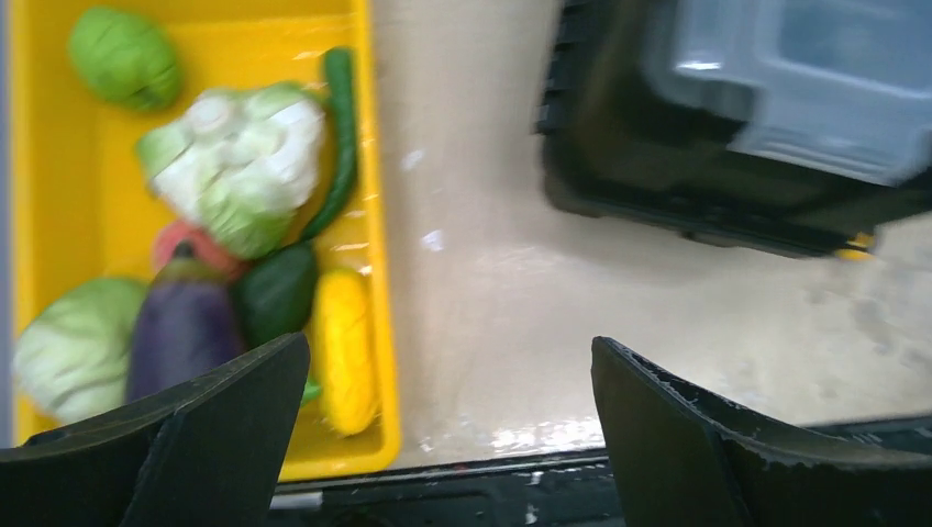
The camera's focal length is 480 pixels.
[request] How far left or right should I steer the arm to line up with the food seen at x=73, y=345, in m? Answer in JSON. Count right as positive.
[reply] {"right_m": -0.226}
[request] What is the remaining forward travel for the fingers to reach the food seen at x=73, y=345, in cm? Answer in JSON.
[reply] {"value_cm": 6.8}
